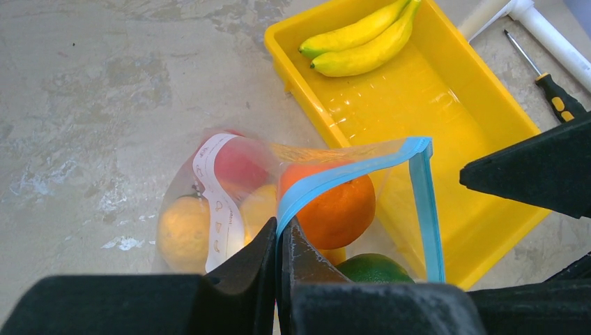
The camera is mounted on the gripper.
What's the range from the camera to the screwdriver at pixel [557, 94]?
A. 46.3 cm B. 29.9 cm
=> A
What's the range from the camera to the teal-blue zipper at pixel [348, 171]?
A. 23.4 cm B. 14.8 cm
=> B
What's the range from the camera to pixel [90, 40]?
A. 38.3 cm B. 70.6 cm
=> A
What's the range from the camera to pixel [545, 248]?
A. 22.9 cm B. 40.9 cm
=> B
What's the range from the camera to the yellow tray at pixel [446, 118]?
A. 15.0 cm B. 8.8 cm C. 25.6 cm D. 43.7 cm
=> D
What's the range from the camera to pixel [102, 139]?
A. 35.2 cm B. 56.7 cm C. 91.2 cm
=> A
